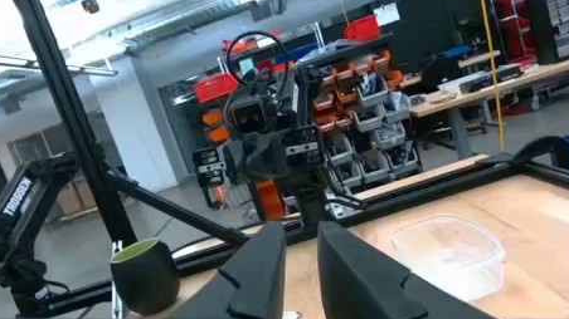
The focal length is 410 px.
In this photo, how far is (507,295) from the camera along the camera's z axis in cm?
42.4

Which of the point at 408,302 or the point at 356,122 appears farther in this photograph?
the point at 356,122

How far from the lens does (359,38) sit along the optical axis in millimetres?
2341

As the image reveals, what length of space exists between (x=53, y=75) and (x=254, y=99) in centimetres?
37.8

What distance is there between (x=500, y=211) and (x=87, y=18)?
187.84 inches

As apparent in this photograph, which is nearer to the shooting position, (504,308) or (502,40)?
(504,308)

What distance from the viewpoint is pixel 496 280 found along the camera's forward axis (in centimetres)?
43.7

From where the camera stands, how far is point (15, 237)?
0.75 m

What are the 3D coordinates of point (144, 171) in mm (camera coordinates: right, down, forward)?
(-1944, 167, 5516)

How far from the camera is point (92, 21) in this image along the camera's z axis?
443.2 cm

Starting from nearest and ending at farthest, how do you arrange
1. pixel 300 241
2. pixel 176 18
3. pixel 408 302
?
1. pixel 408 302
2. pixel 300 241
3. pixel 176 18

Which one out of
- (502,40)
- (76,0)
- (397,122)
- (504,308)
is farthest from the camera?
(502,40)

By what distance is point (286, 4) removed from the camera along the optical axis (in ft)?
16.82

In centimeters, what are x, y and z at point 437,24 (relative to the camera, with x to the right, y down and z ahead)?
(168.9, -150.0, 465.0)

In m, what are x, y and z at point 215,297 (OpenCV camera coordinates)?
(-0.011, 0.022, 0.064)

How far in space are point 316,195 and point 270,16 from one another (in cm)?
483.5

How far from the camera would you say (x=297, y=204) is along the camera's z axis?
759 mm

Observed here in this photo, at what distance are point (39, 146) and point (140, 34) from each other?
1.98 meters

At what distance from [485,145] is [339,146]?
70.87 inches

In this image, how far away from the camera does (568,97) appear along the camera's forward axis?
4.35m

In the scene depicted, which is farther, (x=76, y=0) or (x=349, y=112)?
(x=76, y=0)

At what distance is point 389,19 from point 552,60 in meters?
2.54

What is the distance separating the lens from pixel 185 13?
494.2cm
